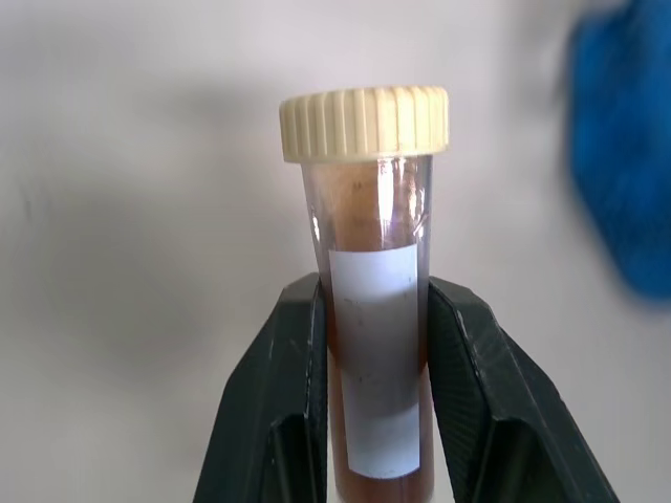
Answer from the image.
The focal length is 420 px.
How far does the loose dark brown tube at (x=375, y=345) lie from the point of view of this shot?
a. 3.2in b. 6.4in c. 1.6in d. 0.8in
a
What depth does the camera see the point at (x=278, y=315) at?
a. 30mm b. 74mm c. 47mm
b
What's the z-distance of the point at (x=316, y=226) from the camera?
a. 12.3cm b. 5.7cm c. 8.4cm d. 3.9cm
c
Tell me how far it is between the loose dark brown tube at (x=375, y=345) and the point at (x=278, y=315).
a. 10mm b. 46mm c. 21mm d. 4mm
c
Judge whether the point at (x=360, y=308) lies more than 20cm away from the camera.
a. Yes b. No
b
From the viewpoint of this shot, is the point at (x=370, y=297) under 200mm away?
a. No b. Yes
b
